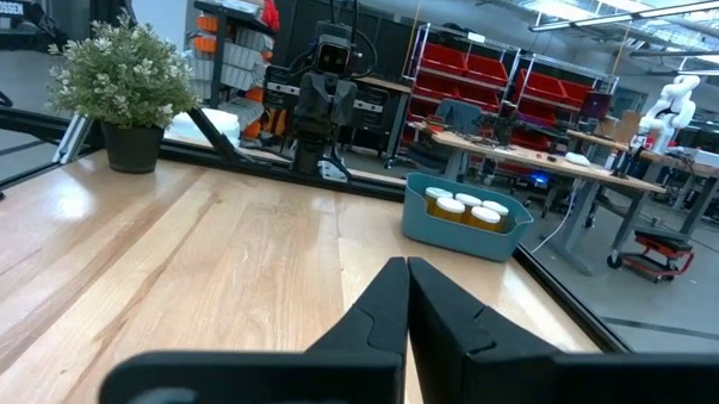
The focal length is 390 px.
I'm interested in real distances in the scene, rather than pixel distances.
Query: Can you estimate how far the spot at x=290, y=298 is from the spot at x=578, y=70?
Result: 5.14 meters
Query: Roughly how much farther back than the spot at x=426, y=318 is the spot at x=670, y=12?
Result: 3.99 meters
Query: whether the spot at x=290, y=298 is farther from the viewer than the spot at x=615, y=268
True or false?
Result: False
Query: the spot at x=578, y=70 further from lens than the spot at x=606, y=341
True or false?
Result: True
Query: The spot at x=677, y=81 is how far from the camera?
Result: 2.81 meters
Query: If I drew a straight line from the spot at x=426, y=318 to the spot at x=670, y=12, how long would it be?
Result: 5.59 meters
